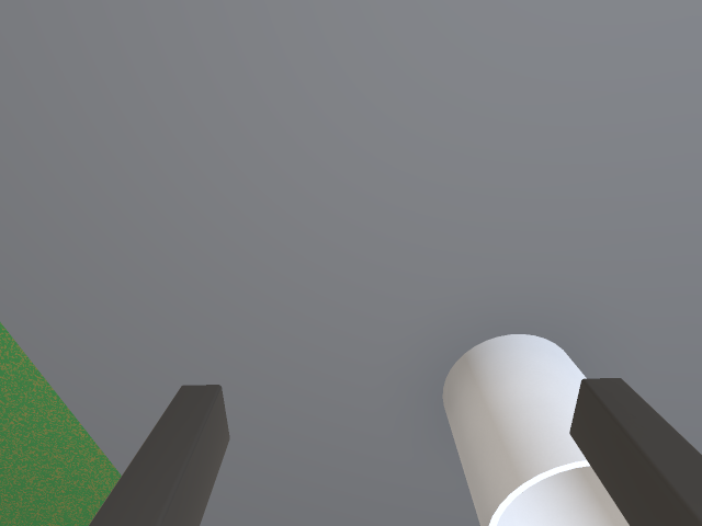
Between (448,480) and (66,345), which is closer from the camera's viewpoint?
(66,345)

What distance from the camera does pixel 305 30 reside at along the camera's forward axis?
0.168 metres

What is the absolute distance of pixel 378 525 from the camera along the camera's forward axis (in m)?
0.279

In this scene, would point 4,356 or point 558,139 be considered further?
point 4,356

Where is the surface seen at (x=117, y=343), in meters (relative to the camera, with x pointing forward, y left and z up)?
(0.223, 0.124, -0.043)

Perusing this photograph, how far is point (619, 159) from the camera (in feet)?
0.617

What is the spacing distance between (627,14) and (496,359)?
15.7 cm

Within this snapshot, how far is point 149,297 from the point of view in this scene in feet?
0.698

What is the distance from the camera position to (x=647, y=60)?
6.80 inches

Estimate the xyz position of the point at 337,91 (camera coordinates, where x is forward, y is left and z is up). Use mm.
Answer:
(176, 6, 72)

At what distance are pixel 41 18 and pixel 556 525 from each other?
313 mm

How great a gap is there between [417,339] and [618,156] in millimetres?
127

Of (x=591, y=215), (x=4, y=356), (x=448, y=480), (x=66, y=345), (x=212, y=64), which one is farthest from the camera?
(x=4, y=356)

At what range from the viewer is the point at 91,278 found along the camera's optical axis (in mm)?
208

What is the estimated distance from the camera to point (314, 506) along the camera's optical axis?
0.272 m

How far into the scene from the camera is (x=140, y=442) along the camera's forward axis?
0.249 m

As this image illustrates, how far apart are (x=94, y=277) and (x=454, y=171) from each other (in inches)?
7.14
